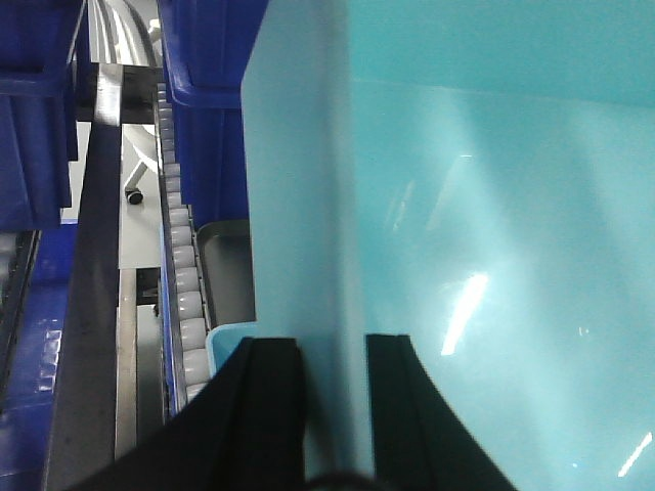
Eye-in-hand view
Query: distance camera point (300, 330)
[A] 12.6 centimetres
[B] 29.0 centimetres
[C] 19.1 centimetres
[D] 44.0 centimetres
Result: [A]
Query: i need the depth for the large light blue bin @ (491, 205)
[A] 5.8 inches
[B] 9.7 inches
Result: [B]
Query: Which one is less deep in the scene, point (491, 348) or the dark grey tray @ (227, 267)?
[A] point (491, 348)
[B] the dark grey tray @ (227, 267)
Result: [A]
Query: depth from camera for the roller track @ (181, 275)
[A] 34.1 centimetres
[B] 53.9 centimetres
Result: [B]
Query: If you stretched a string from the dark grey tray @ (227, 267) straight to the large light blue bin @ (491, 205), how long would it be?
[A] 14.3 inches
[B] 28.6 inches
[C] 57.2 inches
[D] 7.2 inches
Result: [A]
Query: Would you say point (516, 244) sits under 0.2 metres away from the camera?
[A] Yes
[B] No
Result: [B]
